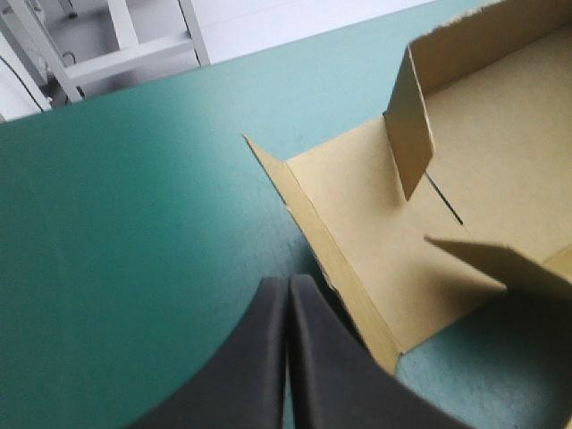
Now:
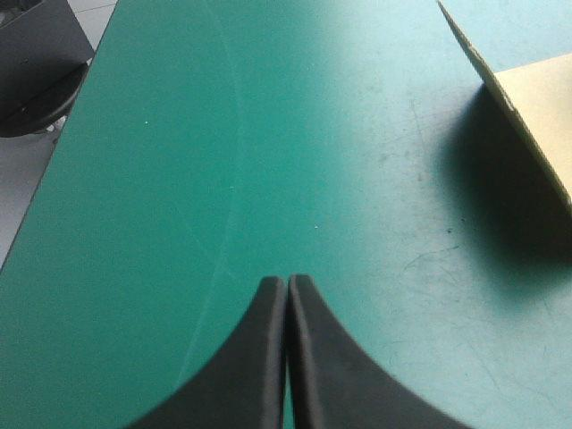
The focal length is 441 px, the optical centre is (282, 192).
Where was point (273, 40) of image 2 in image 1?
[99, 193]
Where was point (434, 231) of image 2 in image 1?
hidden
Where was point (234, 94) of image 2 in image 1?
[63, 261]
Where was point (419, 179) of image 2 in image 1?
hidden
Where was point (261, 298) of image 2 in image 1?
on the gripper
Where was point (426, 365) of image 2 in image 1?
out of view
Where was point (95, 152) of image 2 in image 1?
out of view
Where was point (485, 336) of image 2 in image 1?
out of view
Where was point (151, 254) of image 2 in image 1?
out of view
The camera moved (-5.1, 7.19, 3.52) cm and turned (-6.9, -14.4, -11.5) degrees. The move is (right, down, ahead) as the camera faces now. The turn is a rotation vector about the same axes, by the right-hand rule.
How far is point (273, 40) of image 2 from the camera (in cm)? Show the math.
Match in image 1: (99, 193)
Lens distortion: small
Without the rotation = (99, 193) rotated by (6.9, 14.4, 11.5) degrees = (225, 118)
Shift in y = 118 − 40 = 78 px
Pixels from centre = 118 − 192 = -74 px
Depth = (focal length × move down − pixels from centre × move ahead) ÷ shift = (441 × 7.19 − (-74) × 3.52) ÷ 78 = (3170.79 − (-260.48)) ÷ 78 = 3431.27 ÷ 78 = 44.0 cm
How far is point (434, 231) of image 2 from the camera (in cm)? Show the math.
Match in image 1: hidden, so can't triangulate
Depth ≈ 29.9 cm
